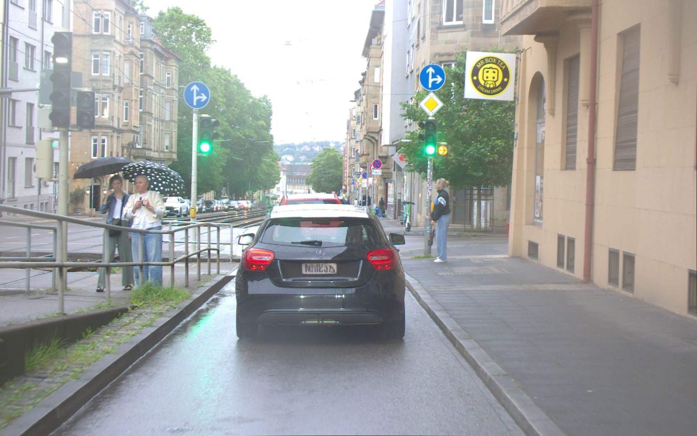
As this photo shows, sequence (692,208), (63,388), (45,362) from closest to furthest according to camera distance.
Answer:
(63,388), (45,362), (692,208)

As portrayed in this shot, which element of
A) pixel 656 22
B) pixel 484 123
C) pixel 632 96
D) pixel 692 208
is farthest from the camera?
pixel 484 123

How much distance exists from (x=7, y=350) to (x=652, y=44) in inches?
425

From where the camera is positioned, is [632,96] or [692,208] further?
[632,96]

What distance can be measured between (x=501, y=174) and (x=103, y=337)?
115 ft

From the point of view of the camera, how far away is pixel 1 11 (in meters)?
67.9

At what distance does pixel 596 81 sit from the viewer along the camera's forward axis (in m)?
19.8

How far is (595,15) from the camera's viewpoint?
64.3 feet

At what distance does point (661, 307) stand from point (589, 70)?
645cm

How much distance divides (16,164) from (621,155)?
57556mm

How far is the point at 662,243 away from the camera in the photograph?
51.7ft

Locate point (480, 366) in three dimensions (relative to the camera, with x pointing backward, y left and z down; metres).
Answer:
(-10.95, -1.19, 1.33)

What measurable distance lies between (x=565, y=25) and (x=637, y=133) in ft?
14.6

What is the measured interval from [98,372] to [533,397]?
138 inches

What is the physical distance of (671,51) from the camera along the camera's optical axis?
15645 millimetres

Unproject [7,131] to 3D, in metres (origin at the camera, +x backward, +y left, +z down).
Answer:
(-69.86, 19.02, -4.57)

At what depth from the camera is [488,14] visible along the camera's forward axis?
5238 centimetres

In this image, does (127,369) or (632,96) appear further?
(632,96)

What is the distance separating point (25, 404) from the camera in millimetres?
8346

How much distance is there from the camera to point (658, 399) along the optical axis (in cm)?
884

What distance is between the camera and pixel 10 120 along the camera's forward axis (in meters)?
70.3

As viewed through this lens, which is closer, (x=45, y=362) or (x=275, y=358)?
(x=45, y=362)

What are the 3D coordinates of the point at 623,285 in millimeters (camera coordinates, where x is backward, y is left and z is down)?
(-18164, -4050, 1034)
